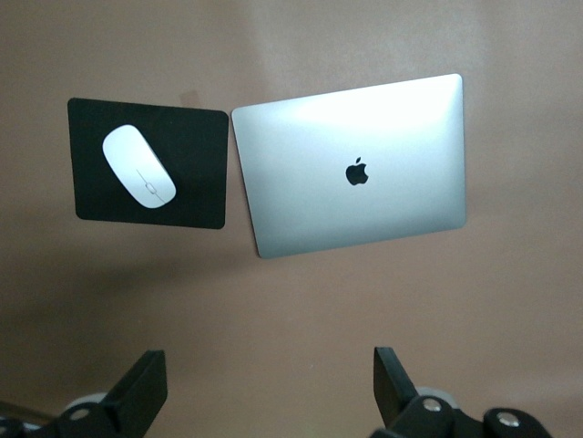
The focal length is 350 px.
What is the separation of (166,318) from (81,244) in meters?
0.163

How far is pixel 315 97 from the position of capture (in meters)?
0.455

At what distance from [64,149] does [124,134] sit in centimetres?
9.1

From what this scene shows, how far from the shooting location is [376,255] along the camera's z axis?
1.718 ft

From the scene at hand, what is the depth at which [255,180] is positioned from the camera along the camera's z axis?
479mm

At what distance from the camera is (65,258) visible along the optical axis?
0.505 m

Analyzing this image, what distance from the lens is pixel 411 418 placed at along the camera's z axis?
99 millimetres

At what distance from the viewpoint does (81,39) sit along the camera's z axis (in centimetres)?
43.0

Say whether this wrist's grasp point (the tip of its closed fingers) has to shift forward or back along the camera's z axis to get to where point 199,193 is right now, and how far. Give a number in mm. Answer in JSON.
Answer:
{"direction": "forward", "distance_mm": 323}

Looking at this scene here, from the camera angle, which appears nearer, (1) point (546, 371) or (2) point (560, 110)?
(2) point (560, 110)

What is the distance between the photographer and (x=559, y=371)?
594mm

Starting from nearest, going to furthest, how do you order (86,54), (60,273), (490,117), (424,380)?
(86,54) → (490,117) → (60,273) → (424,380)

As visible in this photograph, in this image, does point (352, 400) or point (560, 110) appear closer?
point (560, 110)

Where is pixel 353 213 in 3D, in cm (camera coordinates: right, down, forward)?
(8.4, -1.4, 49.8)

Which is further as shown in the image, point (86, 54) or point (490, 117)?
point (490, 117)

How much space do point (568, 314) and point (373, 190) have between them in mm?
392

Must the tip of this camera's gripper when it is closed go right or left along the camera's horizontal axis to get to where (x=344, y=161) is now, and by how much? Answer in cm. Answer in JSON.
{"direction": "right", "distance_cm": 7.8}

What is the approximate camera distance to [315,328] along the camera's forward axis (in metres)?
0.552

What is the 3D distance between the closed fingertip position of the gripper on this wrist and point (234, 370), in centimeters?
44.8

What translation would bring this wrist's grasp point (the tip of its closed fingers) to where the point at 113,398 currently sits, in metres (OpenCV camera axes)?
(-0.049, -0.005, -0.049)

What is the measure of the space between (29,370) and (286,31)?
0.632m

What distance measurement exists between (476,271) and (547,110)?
243 mm

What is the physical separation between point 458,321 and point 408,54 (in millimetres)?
406

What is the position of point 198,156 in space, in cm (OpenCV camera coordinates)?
(-12.9, -8.9, 47.3)

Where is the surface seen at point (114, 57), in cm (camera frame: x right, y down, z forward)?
(-22.5, -20.6, 43.7)

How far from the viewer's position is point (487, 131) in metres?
0.481

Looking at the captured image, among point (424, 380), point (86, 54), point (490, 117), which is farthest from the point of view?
point (424, 380)
